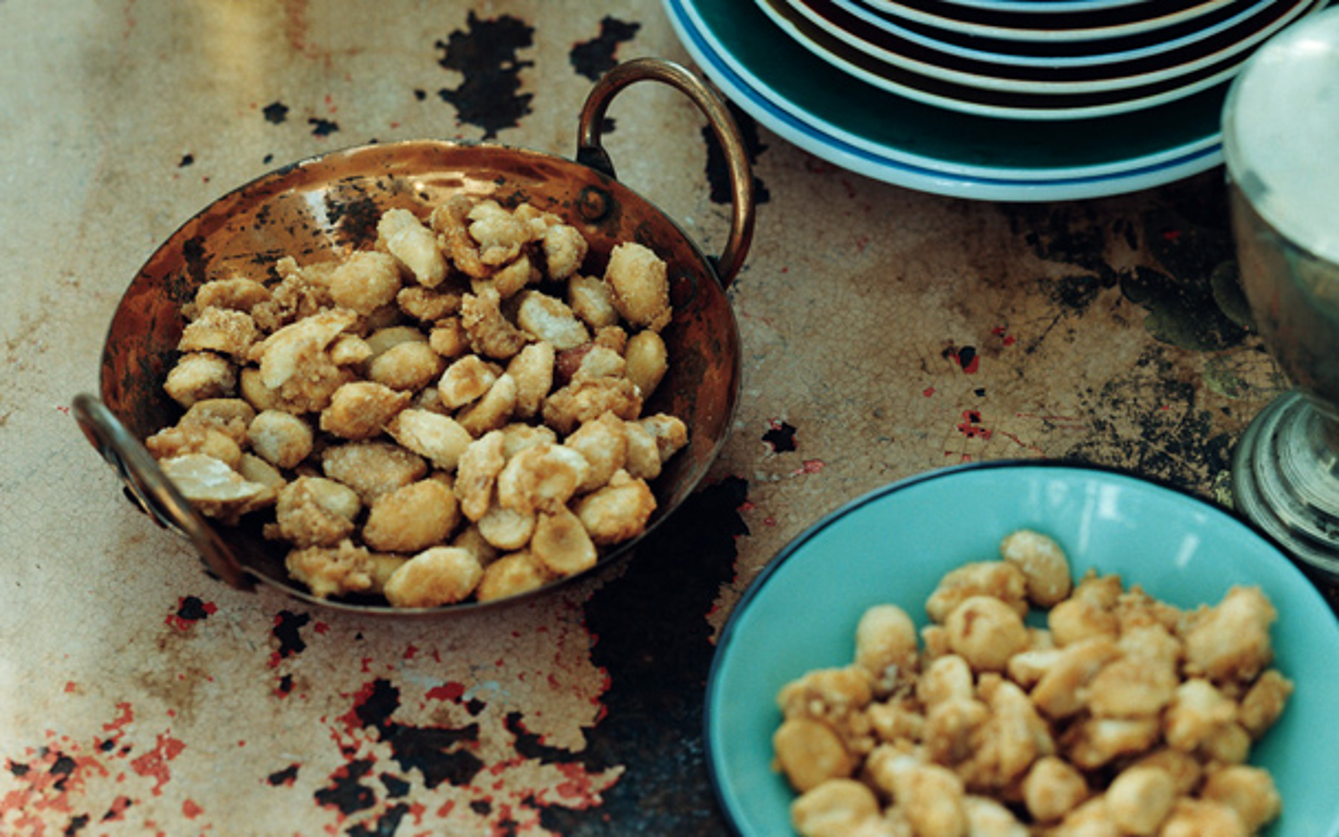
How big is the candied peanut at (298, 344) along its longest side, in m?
Approximately 0.023 meters.
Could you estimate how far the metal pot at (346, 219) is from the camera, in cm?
Its depth is about 42.8 centimeters.
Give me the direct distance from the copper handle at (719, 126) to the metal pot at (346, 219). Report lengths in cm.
The distance is about 9.3 centimeters.
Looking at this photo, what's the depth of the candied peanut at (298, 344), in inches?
I'd say 15.1 inches.
